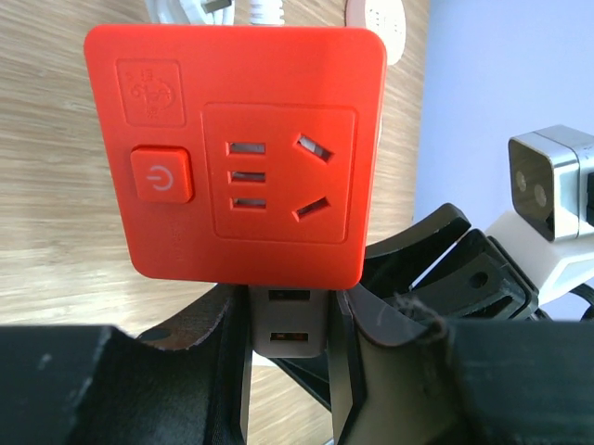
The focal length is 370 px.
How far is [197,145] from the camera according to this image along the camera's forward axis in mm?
76

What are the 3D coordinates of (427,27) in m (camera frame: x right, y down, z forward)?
(0.214, -0.327, 0.598)

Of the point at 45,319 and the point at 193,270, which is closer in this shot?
the point at 193,270

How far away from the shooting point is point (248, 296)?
0.355 ft

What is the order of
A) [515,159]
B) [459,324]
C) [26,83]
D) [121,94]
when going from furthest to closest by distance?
[26,83] → [515,159] → [121,94] → [459,324]

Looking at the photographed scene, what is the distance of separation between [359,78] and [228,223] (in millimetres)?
42

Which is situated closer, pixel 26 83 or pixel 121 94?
pixel 121 94

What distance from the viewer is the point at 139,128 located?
74 mm

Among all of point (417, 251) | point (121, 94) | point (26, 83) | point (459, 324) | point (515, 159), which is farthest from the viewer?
point (26, 83)

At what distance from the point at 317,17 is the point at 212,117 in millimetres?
390

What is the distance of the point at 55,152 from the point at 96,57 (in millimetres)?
200

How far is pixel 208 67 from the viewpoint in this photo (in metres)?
0.068

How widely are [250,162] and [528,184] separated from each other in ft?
0.460

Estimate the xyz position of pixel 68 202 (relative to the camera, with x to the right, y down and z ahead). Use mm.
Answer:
(-152, -15, 238)

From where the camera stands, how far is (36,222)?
22.6 centimetres

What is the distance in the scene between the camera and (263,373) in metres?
0.388

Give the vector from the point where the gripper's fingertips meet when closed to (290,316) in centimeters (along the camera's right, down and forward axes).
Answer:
(0.1, 1.0, -3.7)

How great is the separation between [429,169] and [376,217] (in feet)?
0.572

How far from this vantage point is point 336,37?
6.6cm

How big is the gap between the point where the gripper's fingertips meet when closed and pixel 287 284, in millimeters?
56

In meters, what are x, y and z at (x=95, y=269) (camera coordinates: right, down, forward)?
(-0.143, 0.031, 0.254)

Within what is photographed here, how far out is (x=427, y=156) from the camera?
634mm

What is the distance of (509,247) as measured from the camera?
171mm

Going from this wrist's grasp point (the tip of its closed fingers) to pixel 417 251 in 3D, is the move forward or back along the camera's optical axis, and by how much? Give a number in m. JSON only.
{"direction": "forward", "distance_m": 0.046}

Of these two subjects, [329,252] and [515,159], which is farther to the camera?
[515,159]

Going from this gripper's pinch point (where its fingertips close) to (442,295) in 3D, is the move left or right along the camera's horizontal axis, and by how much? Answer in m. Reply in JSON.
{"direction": "right", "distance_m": 0.060}

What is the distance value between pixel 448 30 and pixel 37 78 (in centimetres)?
61.2
